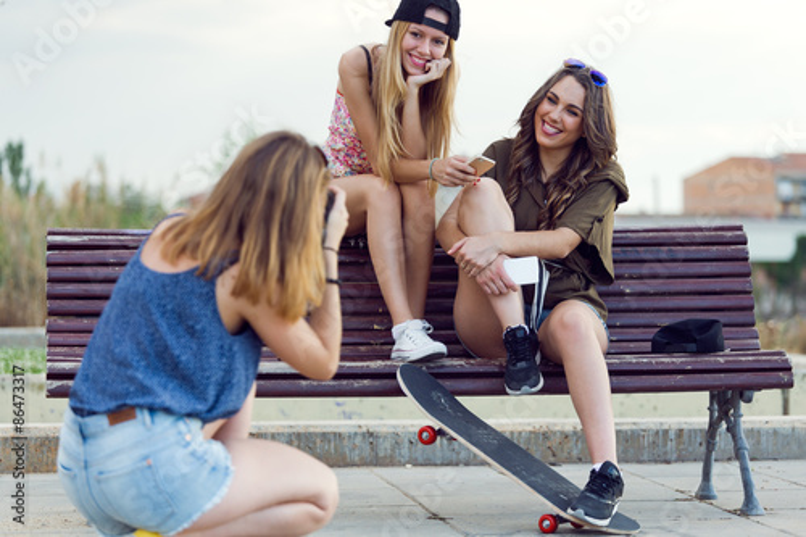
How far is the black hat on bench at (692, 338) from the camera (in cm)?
421.5
